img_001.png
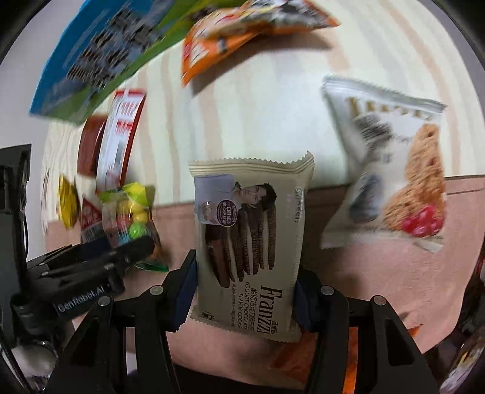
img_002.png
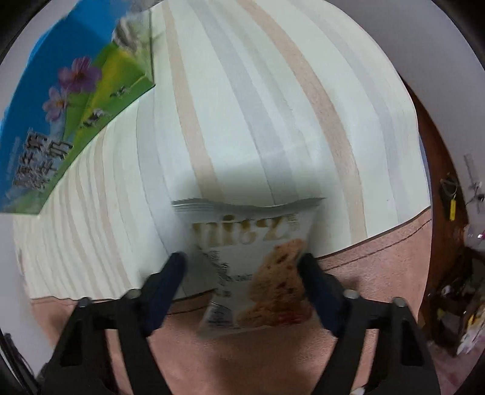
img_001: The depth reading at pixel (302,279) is 79 millimeters.
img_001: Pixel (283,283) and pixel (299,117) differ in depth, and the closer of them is pixel (283,283).
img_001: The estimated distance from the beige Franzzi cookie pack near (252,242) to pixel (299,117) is 79 millimeters.
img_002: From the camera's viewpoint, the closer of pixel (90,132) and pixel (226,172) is pixel (226,172).
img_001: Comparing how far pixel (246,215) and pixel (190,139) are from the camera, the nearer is pixel (246,215).
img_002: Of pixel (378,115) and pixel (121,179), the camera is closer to pixel (378,115).
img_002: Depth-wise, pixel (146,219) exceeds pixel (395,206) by 30 millimeters.
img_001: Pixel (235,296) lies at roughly 87 millimeters from the camera.
